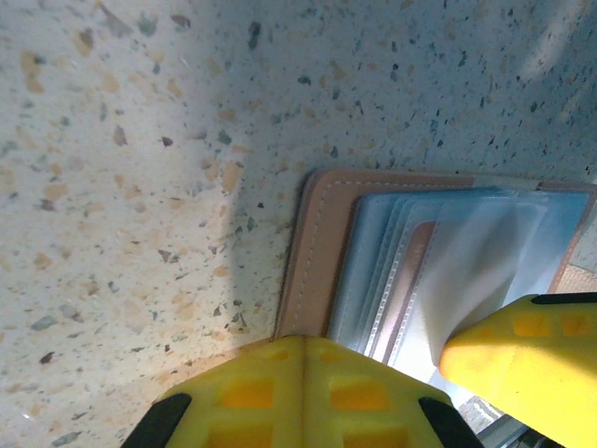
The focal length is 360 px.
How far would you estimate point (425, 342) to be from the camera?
0.404ft

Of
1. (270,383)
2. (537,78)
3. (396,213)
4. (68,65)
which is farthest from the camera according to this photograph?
(537,78)

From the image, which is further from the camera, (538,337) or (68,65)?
(538,337)

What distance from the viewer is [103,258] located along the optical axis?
60mm

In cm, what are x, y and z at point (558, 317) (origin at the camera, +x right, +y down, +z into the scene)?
(8.5, 3.1, 11.8)

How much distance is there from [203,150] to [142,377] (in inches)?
1.88

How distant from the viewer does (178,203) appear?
6.4cm

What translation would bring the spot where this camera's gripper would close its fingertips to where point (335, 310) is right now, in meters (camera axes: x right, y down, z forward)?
(0.009, -0.011, 0.004)

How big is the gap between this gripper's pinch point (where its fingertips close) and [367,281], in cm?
2.6

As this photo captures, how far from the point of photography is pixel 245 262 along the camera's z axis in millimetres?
77

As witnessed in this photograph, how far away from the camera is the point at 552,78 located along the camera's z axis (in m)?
0.119

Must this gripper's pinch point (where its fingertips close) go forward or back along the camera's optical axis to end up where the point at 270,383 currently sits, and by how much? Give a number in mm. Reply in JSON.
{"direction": "back", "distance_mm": 24}

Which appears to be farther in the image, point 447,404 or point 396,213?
point 396,213

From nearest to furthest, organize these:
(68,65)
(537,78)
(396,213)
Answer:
(68,65) < (396,213) < (537,78)

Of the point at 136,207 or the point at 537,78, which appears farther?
the point at 537,78

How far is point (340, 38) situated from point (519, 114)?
7.8cm

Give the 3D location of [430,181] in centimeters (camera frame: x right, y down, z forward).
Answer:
(3.7, -1.2, 10.0)

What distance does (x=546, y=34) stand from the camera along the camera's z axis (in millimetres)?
108

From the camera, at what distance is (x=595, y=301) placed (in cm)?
11.7

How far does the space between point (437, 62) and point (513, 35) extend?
0.032 meters

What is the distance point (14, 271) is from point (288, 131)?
0.167 ft

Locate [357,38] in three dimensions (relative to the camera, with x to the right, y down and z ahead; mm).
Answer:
(12, -37, 72)

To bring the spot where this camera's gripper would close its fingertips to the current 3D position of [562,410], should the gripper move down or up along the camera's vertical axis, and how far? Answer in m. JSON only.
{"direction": "down", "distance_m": 0.025}

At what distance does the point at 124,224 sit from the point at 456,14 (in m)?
0.086

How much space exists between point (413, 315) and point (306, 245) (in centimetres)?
5.2

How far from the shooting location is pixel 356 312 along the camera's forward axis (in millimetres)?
99

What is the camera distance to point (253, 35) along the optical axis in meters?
0.061
